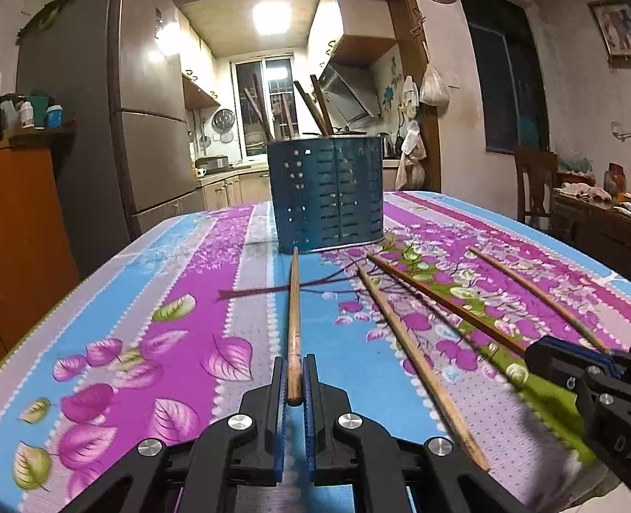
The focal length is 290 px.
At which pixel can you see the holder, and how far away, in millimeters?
[328, 193], 351 millimeters

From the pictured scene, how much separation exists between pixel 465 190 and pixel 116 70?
1811mm

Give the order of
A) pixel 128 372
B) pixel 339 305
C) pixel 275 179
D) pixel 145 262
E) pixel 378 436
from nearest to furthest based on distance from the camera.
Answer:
1. pixel 378 436
2. pixel 128 372
3. pixel 339 305
4. pixel 275 179
5. pixel 145 262

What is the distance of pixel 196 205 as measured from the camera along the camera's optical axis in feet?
4.304

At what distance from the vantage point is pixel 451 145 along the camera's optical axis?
1495 mm

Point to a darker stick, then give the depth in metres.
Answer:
[450, 304], 0.222 metres

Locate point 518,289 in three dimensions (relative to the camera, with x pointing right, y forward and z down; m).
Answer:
(0.206, 0.244, 0.027)

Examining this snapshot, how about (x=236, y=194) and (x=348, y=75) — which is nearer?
(x=348, y=75)

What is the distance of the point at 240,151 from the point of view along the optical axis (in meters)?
3.434

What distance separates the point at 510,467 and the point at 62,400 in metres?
0.279

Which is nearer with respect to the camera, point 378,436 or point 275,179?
point 378,436

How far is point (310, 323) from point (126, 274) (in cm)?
30.0

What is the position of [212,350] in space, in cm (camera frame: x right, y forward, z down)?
(-7.3, 19.3, 6.7)

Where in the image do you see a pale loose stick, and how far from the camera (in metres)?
(418, 363), 0.162 metres

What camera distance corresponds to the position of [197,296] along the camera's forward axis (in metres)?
0.277

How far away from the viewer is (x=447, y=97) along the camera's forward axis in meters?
1.378

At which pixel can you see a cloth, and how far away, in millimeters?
(179,267), 364 millimeters

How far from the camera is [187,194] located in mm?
1222

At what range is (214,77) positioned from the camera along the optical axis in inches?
111.89

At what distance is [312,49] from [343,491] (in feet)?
11.430

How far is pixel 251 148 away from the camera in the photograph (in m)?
3.560
